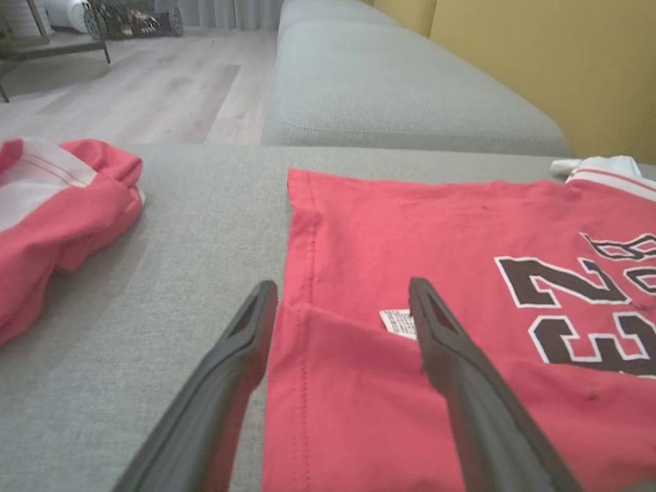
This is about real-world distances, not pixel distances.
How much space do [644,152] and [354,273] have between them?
2.099 ft

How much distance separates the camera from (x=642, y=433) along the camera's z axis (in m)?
0.135

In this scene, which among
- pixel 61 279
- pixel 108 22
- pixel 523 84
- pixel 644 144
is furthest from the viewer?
pixel 108 22

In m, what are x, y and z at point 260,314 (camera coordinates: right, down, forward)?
(-0.018, 0.018, 0.089)

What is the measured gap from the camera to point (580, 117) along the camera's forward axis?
0.622 m

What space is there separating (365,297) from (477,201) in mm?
154

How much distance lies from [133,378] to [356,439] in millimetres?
110

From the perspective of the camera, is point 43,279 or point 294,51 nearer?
point 43,279

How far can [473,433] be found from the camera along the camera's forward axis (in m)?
0.061

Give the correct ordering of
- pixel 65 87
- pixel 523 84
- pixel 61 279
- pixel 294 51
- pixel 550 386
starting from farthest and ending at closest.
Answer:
pixel 65 87
pixel 294 51
pixel 523 84
pixel 61 279
pixel 550 386

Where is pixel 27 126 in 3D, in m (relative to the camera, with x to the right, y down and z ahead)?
(-1.123, -0.447, 1.260)

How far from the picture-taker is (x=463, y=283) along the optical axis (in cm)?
20.8

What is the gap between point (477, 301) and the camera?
197 mm

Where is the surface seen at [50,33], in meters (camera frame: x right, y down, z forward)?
(-2.103, -1.619, 2.553)

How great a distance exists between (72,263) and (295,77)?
61.2 cm

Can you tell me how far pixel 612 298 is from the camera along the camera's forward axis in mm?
197

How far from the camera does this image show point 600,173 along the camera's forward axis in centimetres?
30.0

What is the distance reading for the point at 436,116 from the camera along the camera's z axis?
0.566m

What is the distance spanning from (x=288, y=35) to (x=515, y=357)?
1.258m

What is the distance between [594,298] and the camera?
0.197 meters

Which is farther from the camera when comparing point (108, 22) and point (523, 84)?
point (108, 22)

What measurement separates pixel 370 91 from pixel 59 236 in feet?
1.794

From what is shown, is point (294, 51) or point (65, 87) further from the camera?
point (65, 87)
